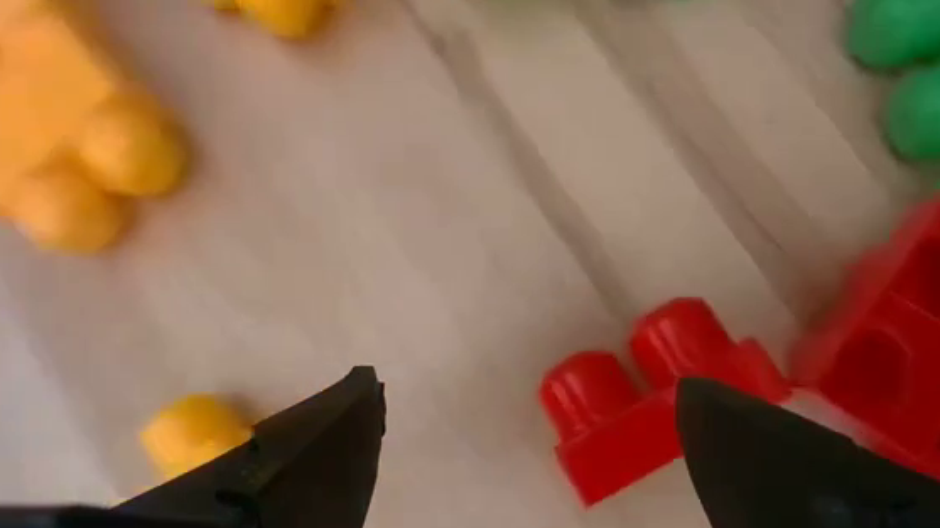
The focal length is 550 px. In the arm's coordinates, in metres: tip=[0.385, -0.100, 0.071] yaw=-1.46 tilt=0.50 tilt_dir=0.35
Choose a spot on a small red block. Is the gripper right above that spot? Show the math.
Small red block: pixel (655, 402)
Spot straight below the gripper: (547, 397)
Error right in the picture ≈ 0.030 m
Error up in the picture ≈ 0.000 m
Picture right, in the arm's axes = (cos(yaw), sin(yaw)) = (cos(-1.46), sin(-1.46)) = (0.111, -0.994)
Picture up, in the arm's axes = (-sin(yaw), cos(yaw)) = (0.994, 0.111)
Move = error right × picture right + error up × picture up = 0.030 × (0.111, -0.994) + 0.000 × (0.994, 0.111) = (0.003, -0.030) m
Target = tip + move = (0.385, -0.100) + (0.003, -0.030) = (0.388, -0.130) m
Length of the move = √(0.003² + (-0.030)²) = 0.030 m
Lined up (within 0.02 m)? 0.030 ≥ 0.02, so no
